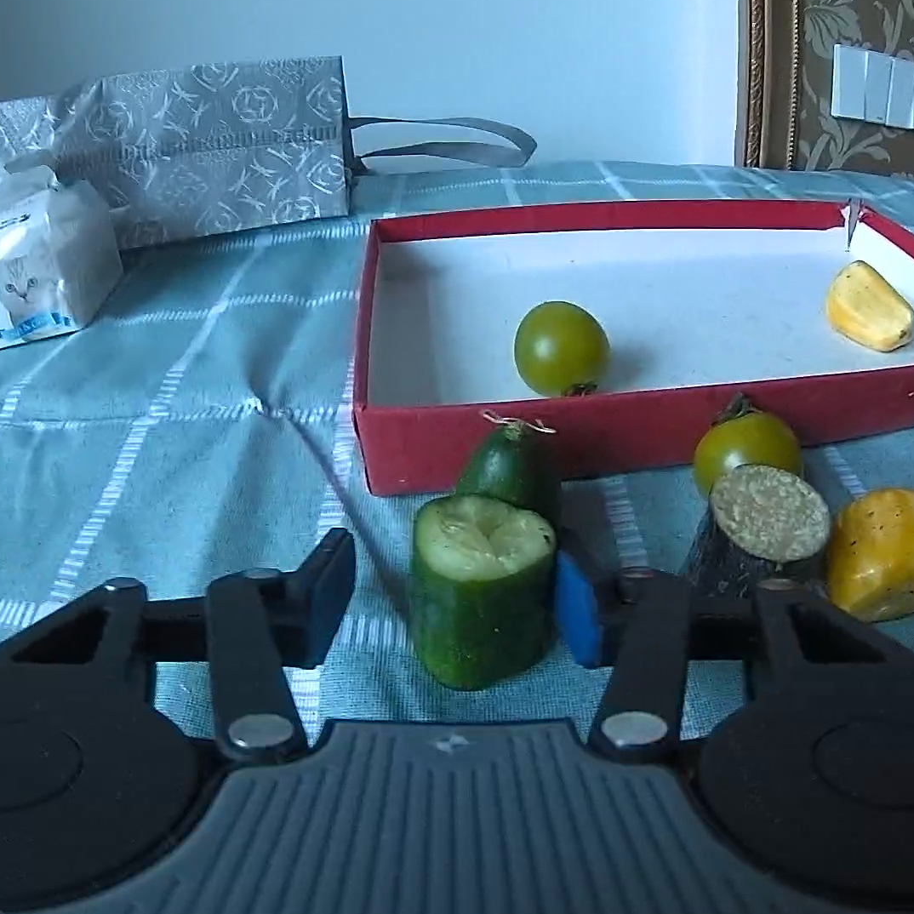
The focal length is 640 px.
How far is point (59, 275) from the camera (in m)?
0.306
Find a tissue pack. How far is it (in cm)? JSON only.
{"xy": [6, 267], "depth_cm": 29.0}
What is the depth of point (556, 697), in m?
0.141
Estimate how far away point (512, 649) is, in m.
0.142
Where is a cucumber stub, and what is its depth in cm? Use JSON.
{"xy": [484, 591], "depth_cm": 13.3}
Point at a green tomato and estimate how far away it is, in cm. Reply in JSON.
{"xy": [561, 348], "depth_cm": 22.5}
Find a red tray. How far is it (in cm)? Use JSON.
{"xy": [704, 420], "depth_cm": 18.9}
